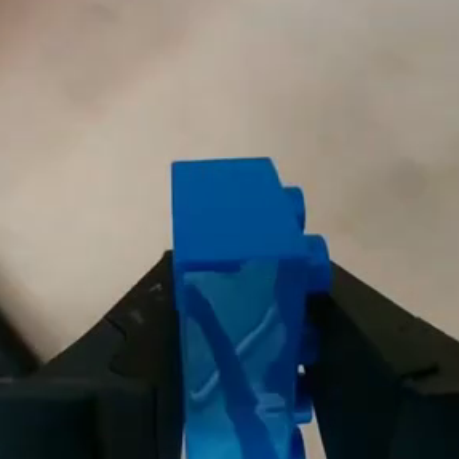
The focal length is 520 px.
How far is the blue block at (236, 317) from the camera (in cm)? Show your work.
True size ≈ 1.8 cm
Opposite edges: (180, 319), (303, 316)
Size in the image = √((303 − 180)² + (319 − 316)²) = 123 px
Distance = focal length × true size / size in the image = 520 × 1.8 / 123 = 7.6 cm
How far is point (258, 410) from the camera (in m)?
0.081
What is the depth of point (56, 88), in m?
0.226
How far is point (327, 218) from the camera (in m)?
0.205
